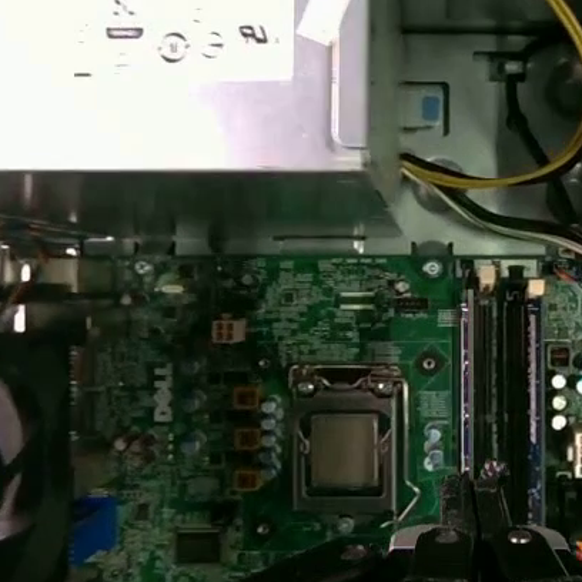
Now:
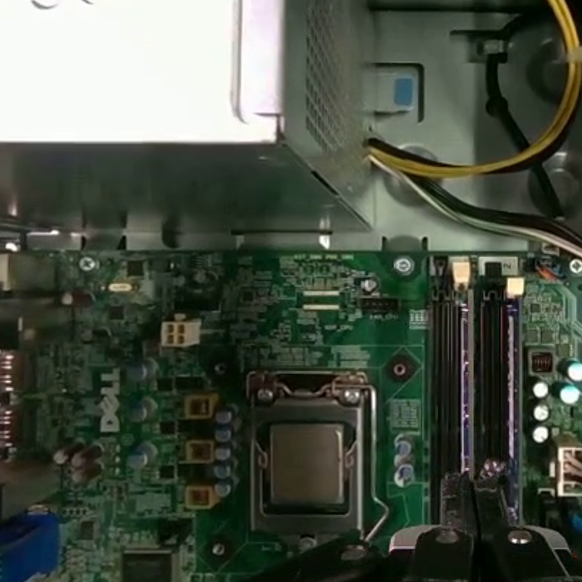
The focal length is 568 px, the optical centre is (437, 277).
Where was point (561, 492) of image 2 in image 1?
[578, 474]
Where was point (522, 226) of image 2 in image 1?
[542, 232]
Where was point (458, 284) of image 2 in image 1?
[484, 285]
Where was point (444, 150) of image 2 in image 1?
[469, 162]
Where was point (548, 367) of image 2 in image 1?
[565, 361]
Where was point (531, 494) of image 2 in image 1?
[550, 477]
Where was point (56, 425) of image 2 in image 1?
[114, 415]
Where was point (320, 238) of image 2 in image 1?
[354, 244]
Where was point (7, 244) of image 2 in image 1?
[68, 249]
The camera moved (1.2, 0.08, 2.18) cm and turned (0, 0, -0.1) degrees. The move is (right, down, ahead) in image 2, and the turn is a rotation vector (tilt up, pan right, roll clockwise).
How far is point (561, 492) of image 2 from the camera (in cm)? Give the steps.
Match in image 1: (578, 474)
Lens distortion: small
Corrected for the turn = (578, 474) rotated by (0, 0, 0.1) degrees = (578, 474)
Shift in y = 474 - 492 = -18 px
Pixels from centre = 474 - 277 = 197 px
Depth = (focal length × move down - pixels from centre × move ahead) / shift = (568 × 0.08 - 197 × 2.18) / (-18) = (45.44 - 429.46) / (-18) = -384.02 / (-18) = 21.3 cm
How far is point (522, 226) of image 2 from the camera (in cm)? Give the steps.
Match in image 1: (542, 232)
Lens distortion: small
Corrected for the turn = (542, 232) rotated by (0, 0, 0.1) degrees = (542, 232)
Shift in x = 542 - 522 = 20 px
Pixels from centre = 542 - 437 = 105 px
Depth = (focal length × move right - pixels from centre × move ahead) / shift = (568 × 1.2 - 105 × 2.18) / 20 = (681.6 - 228.9) / 20 = 452.7 / 20 = 22.6 cm
